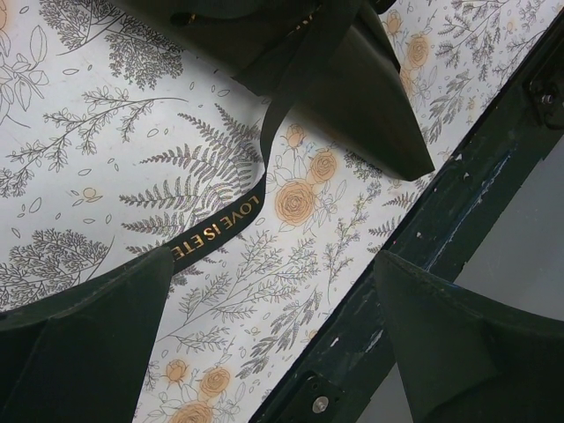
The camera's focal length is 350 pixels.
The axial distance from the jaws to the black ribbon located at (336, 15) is 12.8cm.
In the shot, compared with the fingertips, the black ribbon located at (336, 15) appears higher.
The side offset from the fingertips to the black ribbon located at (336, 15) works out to 3.5cm right.
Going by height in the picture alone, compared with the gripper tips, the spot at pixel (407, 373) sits lower.
